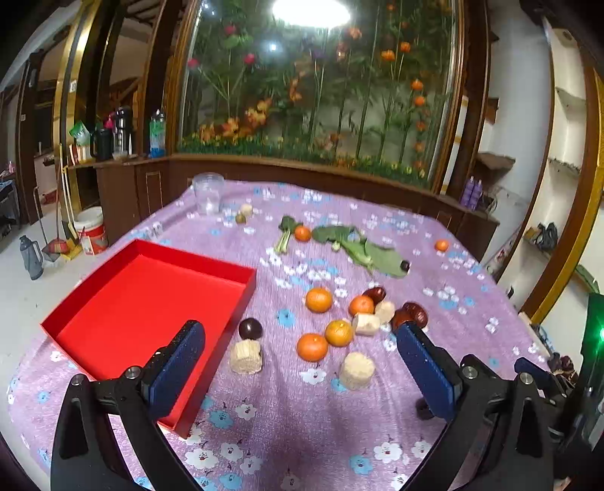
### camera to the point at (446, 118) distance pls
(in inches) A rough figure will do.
Roughly 45 inches.

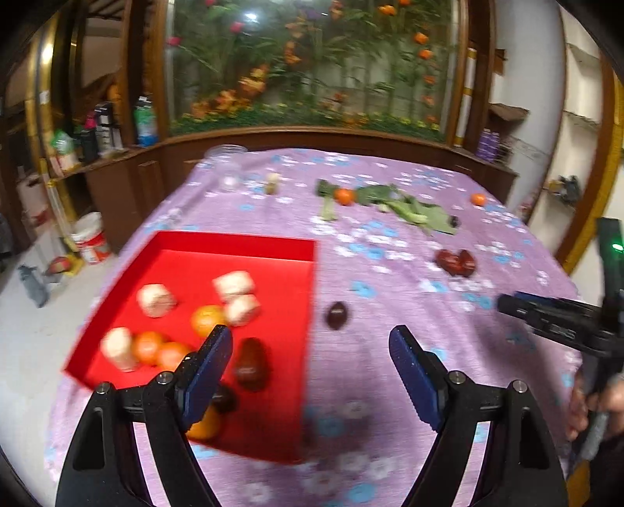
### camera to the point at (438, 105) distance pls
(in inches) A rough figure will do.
Roughly 45 inches.

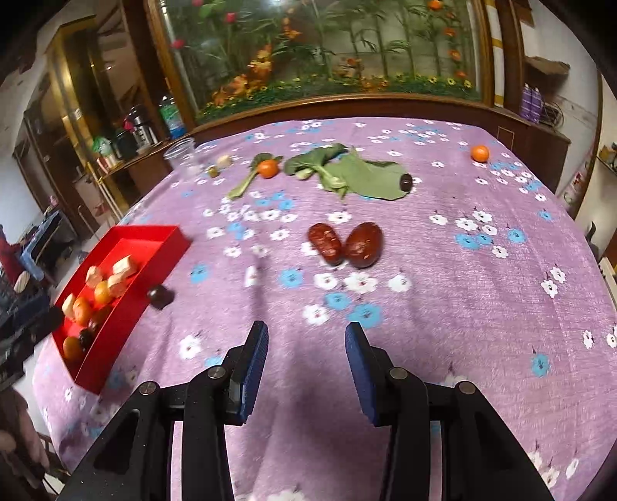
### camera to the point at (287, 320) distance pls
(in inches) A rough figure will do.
Roughly 7 inches.

